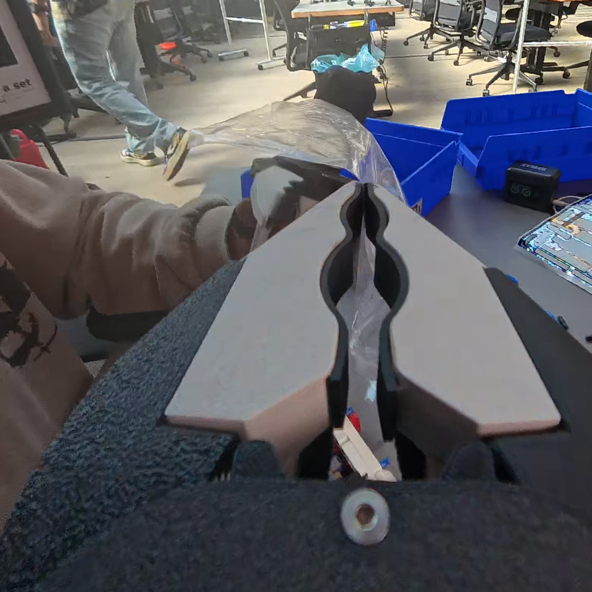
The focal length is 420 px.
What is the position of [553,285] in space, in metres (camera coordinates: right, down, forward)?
(0.313, -0.015, 0.462)

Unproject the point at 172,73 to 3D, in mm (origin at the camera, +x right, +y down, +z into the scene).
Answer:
(-1409, -2653, 4802)

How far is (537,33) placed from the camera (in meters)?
2.699

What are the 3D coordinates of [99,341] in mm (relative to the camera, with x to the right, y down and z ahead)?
(-211, 40, 529)

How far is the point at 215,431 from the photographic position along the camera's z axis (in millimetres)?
71

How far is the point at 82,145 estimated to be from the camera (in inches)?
127.51

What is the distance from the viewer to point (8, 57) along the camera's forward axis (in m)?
0.686

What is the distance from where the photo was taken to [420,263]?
0.303 ft

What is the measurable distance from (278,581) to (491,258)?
541mm

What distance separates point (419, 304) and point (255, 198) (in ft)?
0.589

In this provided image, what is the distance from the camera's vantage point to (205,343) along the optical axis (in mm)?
83

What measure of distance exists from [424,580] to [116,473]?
4.3 centimetres

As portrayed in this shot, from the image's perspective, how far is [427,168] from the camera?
1.754 ft

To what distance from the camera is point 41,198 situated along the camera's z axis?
1.506 ft

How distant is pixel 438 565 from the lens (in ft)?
0.162
